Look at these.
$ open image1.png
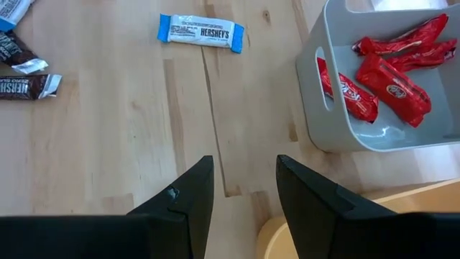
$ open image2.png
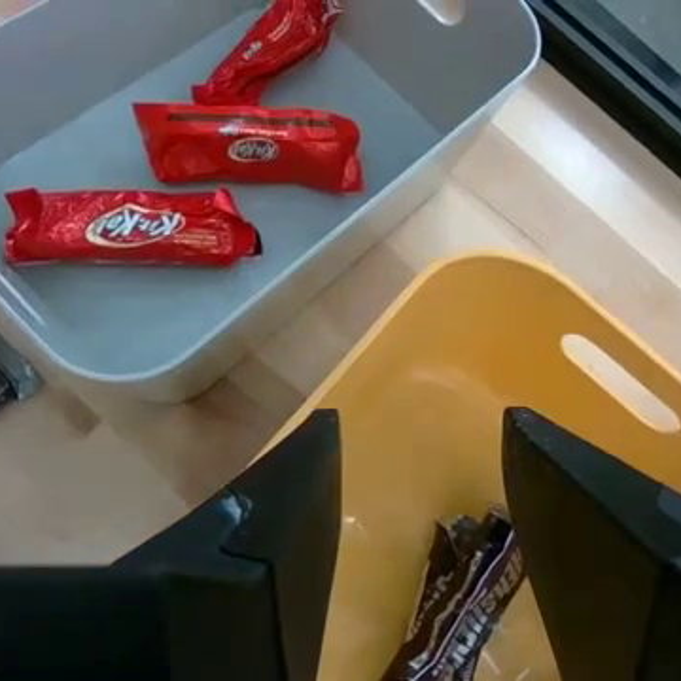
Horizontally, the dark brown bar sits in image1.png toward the left.
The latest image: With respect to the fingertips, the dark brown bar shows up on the right side of the frame.
